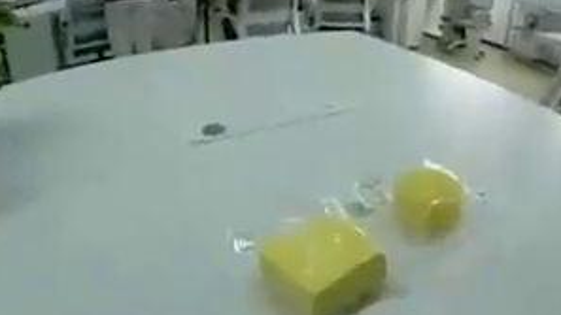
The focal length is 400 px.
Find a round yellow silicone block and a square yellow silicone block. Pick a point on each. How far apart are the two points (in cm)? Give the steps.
Round yellow silicone block: pixel (431, 195), depth: about 42.1 cm
Square yellow silicone block: pixel (322, 266), depth: about 31.5 cm
Gap across the image: about 12.6 cm
Depth gap = 42.1 - 31.5 = 10.6 cm
Distance = sqrt(gap across the image^2 + depth gap^2) = sqrt(12.6^2 + 10.6^2) = 16.5 cm
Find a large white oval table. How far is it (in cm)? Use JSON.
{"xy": [99, 212], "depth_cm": 40.7}
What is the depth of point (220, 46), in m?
1.071
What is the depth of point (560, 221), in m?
0.452
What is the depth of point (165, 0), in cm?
265.8
